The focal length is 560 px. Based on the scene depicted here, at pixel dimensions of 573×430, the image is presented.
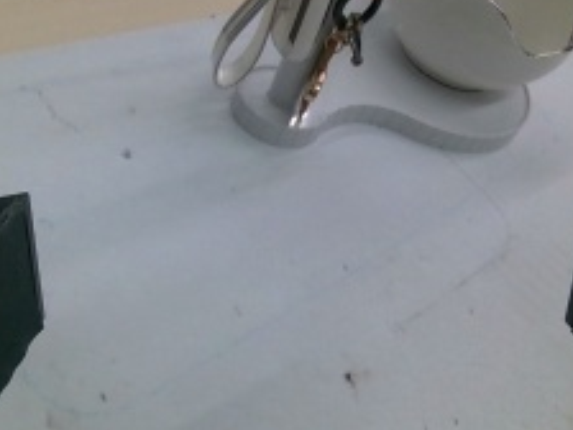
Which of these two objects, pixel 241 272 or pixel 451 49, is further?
pixel 451 49

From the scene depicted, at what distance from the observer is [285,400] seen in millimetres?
236

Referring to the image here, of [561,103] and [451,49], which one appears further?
[561,103]

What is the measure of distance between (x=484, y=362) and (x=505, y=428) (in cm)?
3.1

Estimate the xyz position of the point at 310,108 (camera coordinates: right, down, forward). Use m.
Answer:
(0.014, -0.064, 0.335)

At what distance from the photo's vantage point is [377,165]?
13.57 inches

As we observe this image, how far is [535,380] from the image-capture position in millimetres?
286

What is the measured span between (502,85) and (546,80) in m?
0.14

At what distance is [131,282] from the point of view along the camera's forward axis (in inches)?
9.58

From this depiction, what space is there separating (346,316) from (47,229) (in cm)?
14.5

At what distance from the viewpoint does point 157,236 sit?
262mm

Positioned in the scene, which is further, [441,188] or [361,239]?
[441,188]

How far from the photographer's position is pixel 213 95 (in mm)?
335

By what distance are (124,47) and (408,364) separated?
244mm

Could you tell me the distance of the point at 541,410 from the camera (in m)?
0.28

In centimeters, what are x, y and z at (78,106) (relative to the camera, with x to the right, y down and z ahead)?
(-11.4, -6.0, 29.4)

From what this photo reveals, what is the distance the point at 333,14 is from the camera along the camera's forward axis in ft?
0.87
